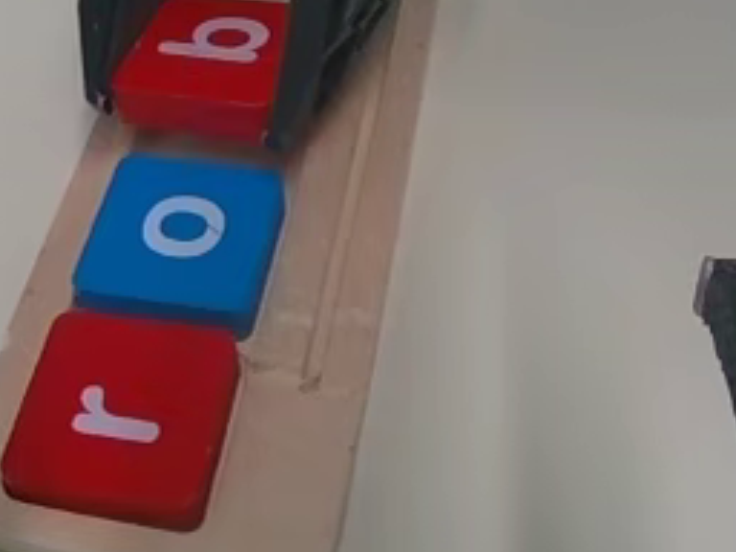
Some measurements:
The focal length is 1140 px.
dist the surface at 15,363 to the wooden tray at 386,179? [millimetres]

73 mm

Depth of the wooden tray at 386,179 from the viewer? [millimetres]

206 mm

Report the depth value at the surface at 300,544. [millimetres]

168 mm

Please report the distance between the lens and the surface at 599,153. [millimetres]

211 mm

